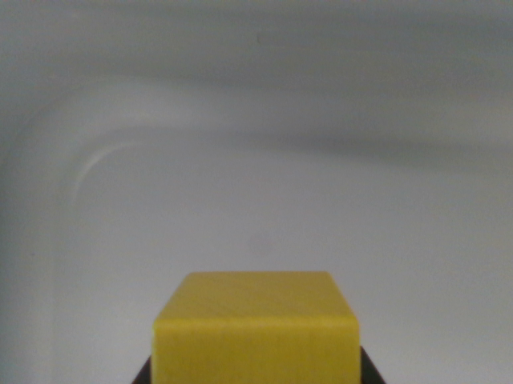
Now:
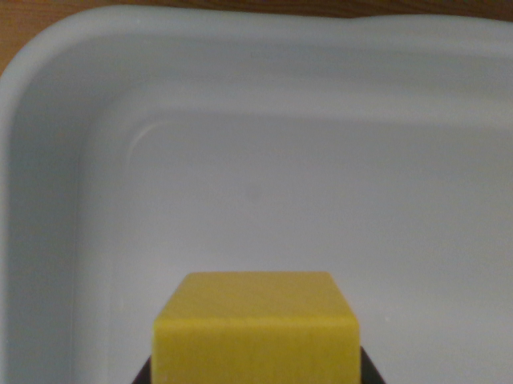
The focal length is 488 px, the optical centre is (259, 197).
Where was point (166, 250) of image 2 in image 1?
[130, 333]
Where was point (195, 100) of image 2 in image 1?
[173, 111]
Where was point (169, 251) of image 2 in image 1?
[135, 334]
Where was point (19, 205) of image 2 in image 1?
out of view
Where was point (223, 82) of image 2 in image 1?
[214, 83]
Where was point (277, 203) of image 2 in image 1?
[295, 263]
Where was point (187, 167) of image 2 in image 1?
[161, 210]
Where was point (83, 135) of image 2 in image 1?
[0, 165]
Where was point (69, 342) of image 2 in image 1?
out of view
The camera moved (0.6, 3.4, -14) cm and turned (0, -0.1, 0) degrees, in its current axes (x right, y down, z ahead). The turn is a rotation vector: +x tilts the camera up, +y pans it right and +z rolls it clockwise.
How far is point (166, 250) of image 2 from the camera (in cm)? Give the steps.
Same point in image 1: (130, 333)
Lens distortion: small
Without the rotation = (130, 333) rotated by (0, 0.1, 0) degrees = (131, 333)
Shift in y = 333 - 250 = 83 px
Pixels from centre = 333 - 197 = 136 px
Depth = (focal length × move down - pixels from centre × move ahead) / shift = (488 × 3.4 - 136 × (-14)) / 83 = (1659.2 - (-1904)) / 83 = 3563.2 / 83 = 42.9 cm
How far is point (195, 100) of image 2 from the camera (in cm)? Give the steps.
Same point in image 1: (173, 111)
Lens distortion: small
Without the rotation = (173, 111) rotated by (0, 0.1, 0) degrees = (174, 111)
Shift in x = 174 - 195 = -21 px
Pixels from centre = 174 - 259 = -85 px
Depth = (focal length × move right - pixels from centre × move ahead) / shift = (488 × 0.6 - (-85) × (-14)) / (-21) = (292.8 - 1190) / (-21) = -897.2 / (-21) = 42.7 cm
